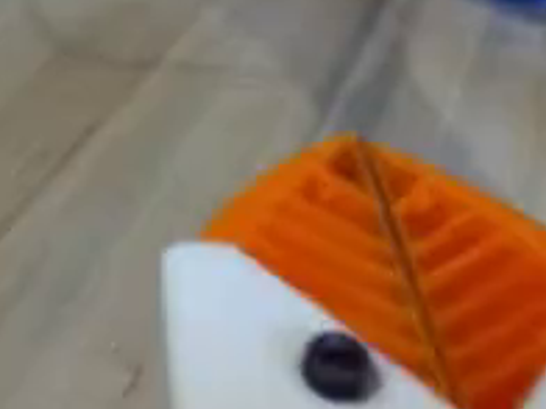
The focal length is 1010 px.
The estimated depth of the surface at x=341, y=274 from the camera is 5.4 inches.
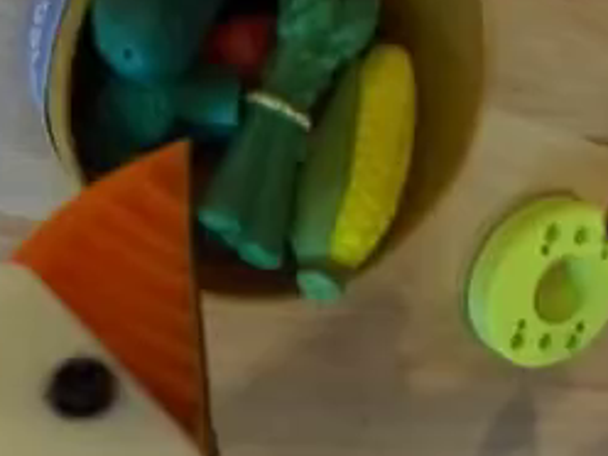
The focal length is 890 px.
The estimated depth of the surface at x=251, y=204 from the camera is 10.4 inches.
